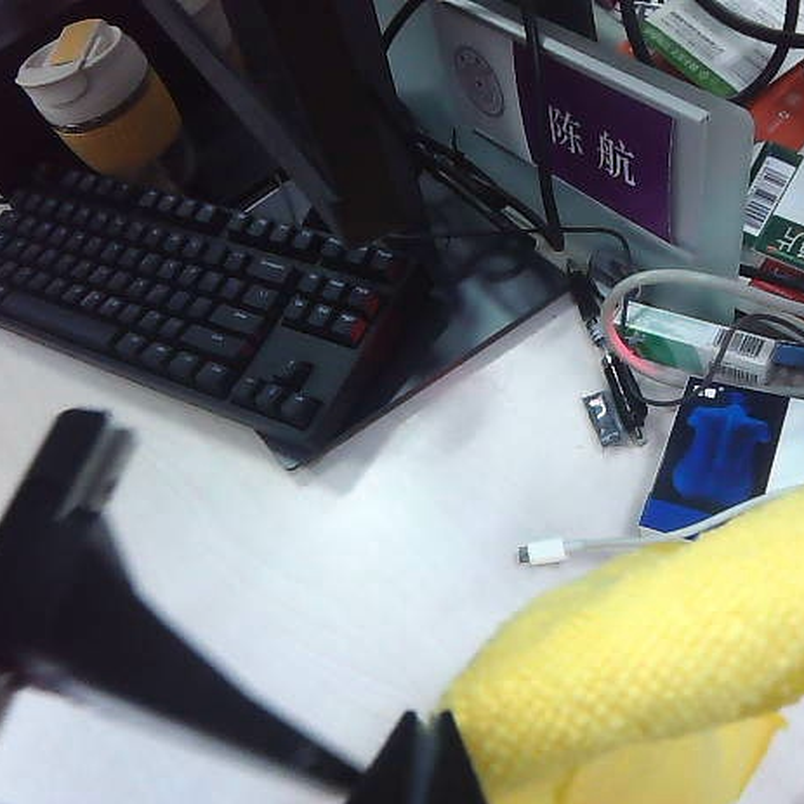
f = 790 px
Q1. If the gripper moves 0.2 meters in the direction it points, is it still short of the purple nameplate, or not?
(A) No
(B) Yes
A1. B

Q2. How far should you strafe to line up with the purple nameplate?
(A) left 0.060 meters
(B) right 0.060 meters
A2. B

